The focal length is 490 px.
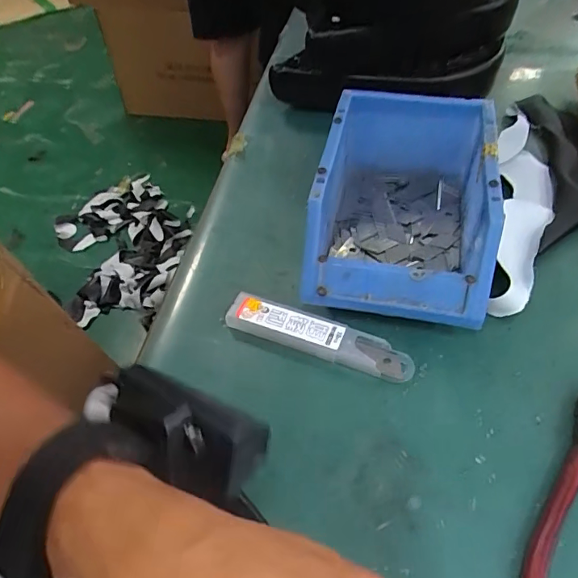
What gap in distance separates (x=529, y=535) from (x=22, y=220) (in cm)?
166.1

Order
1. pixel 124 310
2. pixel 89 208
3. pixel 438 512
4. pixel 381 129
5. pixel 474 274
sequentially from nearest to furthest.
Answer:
pixel 438 512 < pixel 474 274 < pixel 381 129 < pixel 124 310 < pixel 89 208

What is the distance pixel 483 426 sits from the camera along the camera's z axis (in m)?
0.288

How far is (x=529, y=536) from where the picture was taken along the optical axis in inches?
9.81

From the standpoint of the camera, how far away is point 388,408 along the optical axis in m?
0.298

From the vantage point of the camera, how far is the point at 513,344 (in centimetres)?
32.3

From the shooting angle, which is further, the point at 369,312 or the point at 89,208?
the point at 89,208

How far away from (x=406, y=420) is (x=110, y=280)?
1165 millimetres

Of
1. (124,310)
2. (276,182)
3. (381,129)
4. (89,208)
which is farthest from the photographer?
(89,208)

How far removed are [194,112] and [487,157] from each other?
139.1 centimetres

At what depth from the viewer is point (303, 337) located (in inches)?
12.75

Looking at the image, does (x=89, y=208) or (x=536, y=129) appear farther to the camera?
(x=89, y=208)

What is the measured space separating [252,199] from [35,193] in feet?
4.594

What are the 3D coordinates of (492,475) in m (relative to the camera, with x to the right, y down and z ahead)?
(0.112, 0.103, 0.270)

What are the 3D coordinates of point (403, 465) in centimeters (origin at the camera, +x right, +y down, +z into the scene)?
(6.5, 10.0, 27.8)

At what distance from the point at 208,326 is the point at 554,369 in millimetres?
226

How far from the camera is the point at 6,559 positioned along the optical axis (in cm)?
16.6

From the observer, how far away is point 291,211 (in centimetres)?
41.8

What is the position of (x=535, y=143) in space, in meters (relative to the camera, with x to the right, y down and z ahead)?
(0.238, -0.141, 0.472)

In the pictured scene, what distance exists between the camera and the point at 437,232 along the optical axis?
0.384 meters

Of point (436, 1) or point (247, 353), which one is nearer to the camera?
point (247, 353)

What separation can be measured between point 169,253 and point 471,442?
1201 millimetres

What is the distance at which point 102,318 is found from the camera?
49.74 inches
